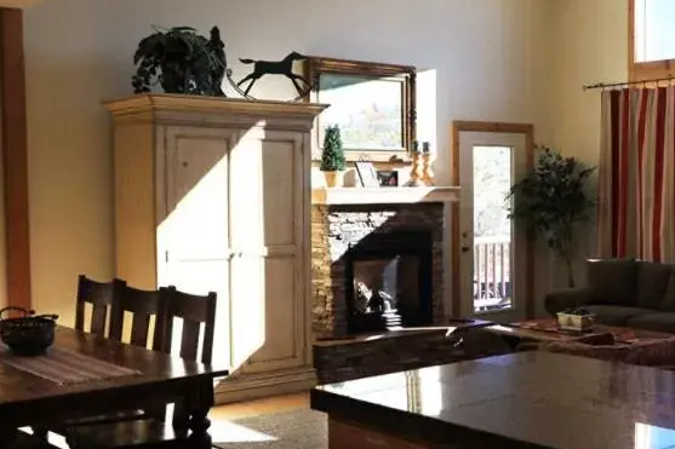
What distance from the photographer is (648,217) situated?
833 cm

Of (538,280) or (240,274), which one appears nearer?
(240,274)

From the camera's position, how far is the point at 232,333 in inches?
260

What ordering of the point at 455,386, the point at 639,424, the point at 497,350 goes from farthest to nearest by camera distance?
the point at 497,350 > the point at 455,386 > the point at 639,424

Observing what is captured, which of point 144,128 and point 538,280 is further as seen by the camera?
point 538,280

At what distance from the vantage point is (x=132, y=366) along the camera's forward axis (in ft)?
13.0

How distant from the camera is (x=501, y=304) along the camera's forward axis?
29.8 ft

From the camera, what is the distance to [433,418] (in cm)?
228

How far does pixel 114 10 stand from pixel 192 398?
12.4 feet

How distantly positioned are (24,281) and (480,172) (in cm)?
409

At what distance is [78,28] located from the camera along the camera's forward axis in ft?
22.0

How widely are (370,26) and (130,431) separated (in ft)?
15.6

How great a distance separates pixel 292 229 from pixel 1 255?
1808 mm

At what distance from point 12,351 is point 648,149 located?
572cm

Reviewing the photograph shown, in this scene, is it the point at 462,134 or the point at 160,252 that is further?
the point at 462,134

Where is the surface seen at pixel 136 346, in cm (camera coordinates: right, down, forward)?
(-86, 53, 449)

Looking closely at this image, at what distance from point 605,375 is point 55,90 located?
4.80 m

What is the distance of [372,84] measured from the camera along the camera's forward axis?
8.07m

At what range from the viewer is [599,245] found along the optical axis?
885 cm

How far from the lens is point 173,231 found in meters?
6.35

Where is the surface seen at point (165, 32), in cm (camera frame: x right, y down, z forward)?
(-111, -126, 685)

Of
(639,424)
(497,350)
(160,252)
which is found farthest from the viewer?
(497,350)

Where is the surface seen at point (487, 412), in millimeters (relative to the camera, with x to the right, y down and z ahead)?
(351, 439, 2312)
